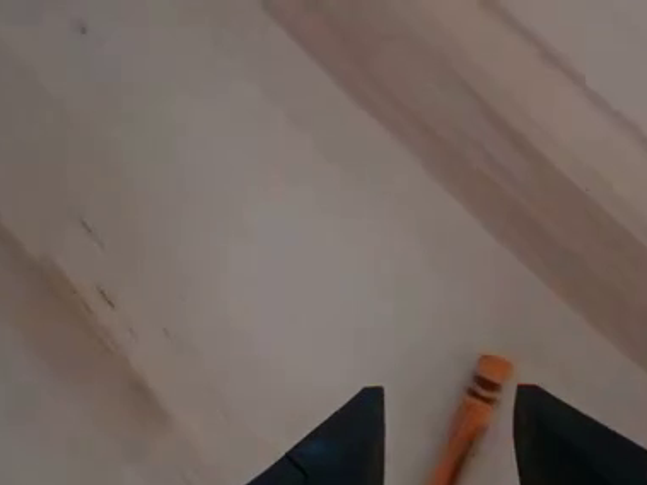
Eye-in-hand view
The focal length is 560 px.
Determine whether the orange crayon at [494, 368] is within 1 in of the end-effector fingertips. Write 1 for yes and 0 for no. 0
